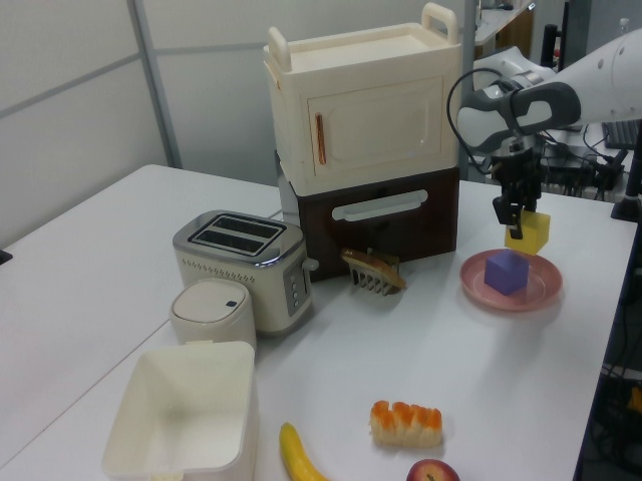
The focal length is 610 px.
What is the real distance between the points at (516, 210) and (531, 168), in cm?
8.4
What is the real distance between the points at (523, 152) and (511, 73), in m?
0.166
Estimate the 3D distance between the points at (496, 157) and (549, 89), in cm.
32.1
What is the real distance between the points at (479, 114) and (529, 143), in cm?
19.3
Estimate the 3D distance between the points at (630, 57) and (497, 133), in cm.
24.5
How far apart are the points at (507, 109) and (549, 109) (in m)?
0.079
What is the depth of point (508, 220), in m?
1.149
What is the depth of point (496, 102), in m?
0.910
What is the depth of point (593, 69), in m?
0.770
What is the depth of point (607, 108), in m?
0.773
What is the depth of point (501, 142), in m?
0.966
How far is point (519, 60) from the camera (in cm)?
100.9
